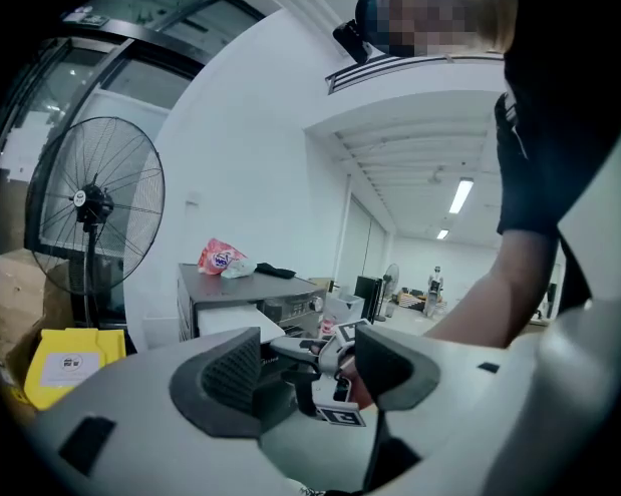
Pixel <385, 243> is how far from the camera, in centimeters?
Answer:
Depth: 494.7 cm.
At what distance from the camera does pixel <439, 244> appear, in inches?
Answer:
166.1 in.
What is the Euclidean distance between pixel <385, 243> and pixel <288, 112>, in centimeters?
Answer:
~480.3 cm
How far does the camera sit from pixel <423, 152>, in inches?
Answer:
About 63.2 in.
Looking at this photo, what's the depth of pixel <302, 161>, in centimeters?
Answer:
It's about 158.6 cm away.
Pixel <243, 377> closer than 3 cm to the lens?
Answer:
No
